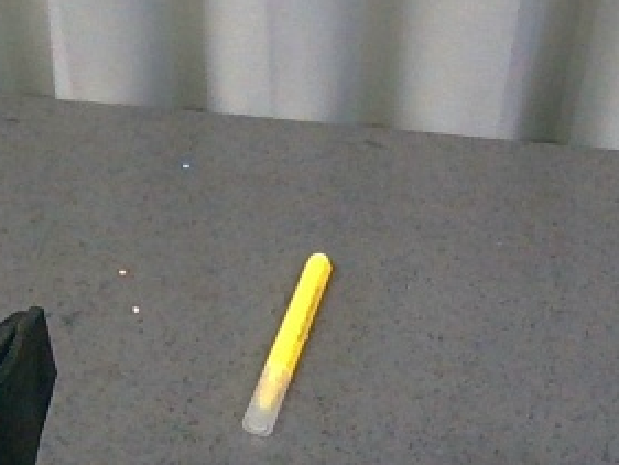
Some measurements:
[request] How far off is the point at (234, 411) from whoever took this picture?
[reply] ~45 cm
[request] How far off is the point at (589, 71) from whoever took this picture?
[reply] ~66 cm
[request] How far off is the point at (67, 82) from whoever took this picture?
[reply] ~70 cm
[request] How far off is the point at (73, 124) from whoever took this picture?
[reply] ~68 cm
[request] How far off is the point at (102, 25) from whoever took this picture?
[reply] ~67 cm
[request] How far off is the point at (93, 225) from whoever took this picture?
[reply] ~57 cm
